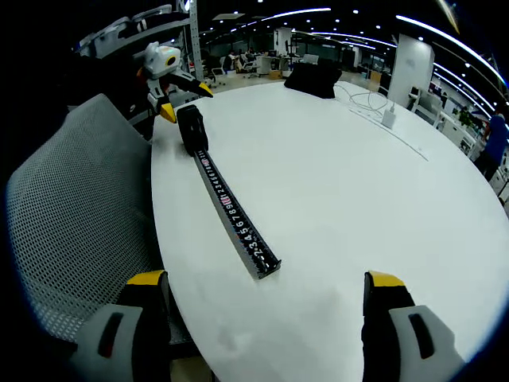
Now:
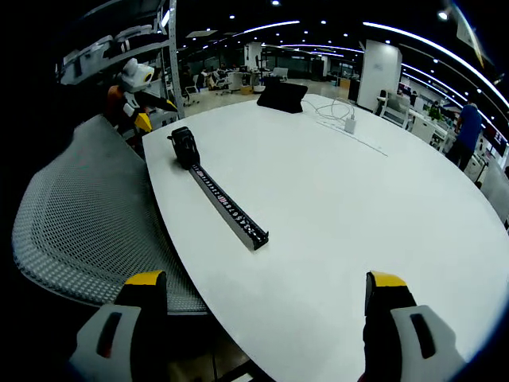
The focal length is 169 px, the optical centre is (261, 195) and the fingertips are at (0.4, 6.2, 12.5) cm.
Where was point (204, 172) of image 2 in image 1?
[210, 160]
